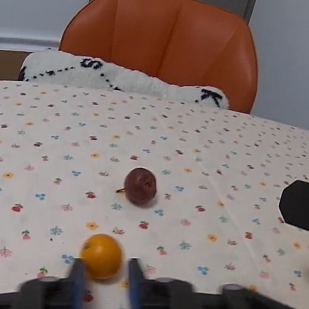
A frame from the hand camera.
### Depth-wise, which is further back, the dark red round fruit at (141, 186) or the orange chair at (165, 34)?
the orange chair

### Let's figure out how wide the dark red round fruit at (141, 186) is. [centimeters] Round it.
3 cm

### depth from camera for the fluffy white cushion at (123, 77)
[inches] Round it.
25 in

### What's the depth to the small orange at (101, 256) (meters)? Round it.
0.16 m

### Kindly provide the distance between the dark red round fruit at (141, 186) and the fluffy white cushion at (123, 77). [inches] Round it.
19 in

